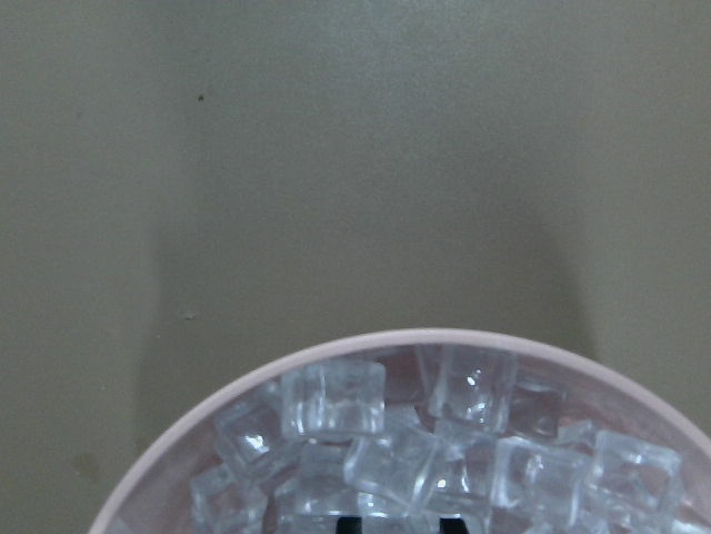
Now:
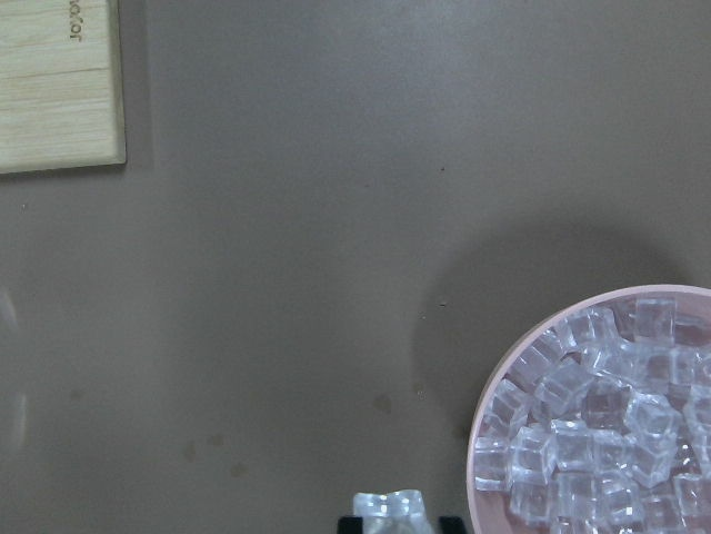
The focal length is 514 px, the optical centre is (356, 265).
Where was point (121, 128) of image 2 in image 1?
out of view
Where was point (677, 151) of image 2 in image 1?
[574, 101]
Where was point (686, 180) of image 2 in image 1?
[583, 149]
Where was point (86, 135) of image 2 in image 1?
out of view
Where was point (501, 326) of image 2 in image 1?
[278, 358]
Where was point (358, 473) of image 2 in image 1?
out of view
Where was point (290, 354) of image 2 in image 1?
out of view
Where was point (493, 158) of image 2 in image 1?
[284, 88]
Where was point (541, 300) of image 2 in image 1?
[343, 322]
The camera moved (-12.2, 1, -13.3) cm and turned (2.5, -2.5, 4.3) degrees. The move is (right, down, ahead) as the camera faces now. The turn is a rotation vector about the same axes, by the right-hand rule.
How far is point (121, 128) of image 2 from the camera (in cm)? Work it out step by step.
Match in image 1: out of view, so can't triangulate
Depth by eye ≈ 37.0 cm
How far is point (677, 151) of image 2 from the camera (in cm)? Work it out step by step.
Match in image 1: (574, 101)
Lens distortion: small
With the camera's turn undone = (574, 101) rotated by (-2.5, 2.5, -4.3) degrees = (585, 106)
Shift in x = 585 - 677 = -92 px
Pixels from centre = 585 - 356 = 229 px
Depth = (focal length * move right - pixels from centre * move ahead) / shift = (514 * (-12.2) - 229 * (-13.3)) / (-92) = (-6270.8 - (-3045.7)) / (-92) = -3225.1 / (-92) = 35.1 cm
